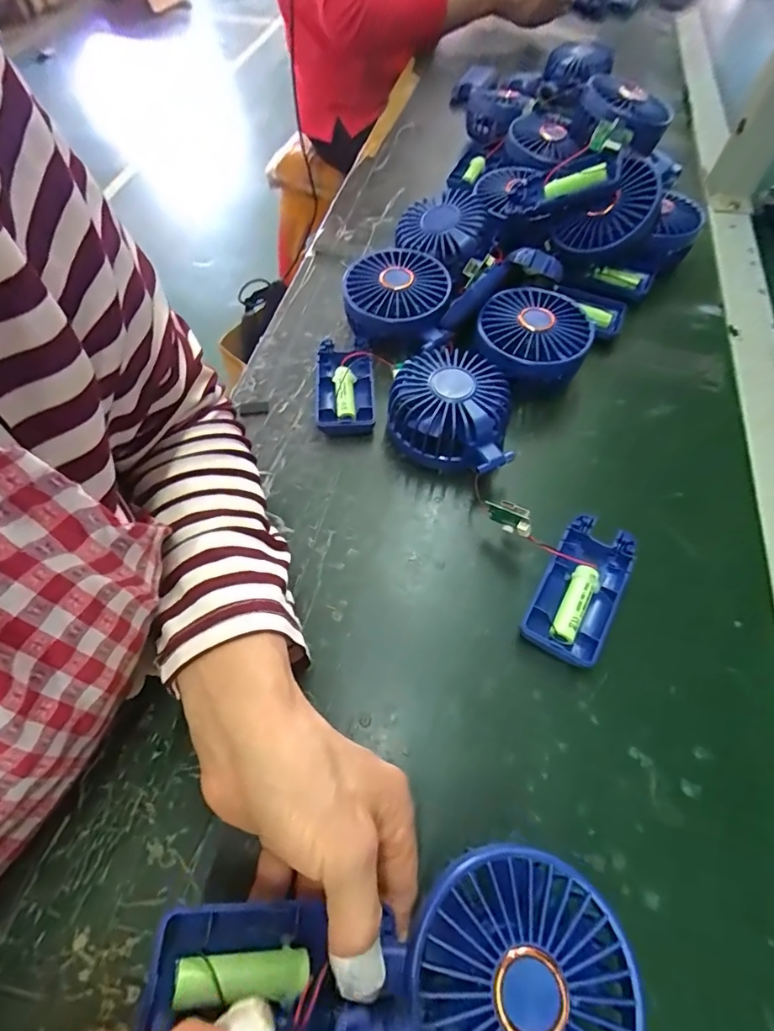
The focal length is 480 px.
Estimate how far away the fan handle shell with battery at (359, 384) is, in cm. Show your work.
Endpoints: (330, 339), (330, 436)
Physical size ≈ 7.7 cm
Size in pixels = 436 − 339 = 97 px
Depth = focal length × physical size ÷ size in pixels = 480 × 7.7 ÷ 97 = 38.1 cm
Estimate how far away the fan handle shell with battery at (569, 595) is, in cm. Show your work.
Endpoints: (624, 530), (563, 662)
Physical size ≈ 9.0 cm
Size in pixels = √((624 − 563)² + (662 − 530)²) = 145 px
Depth = focal length × physical size ÷ size in pixels = 480 × 9.0 ÷ 145 = 29.8 cm
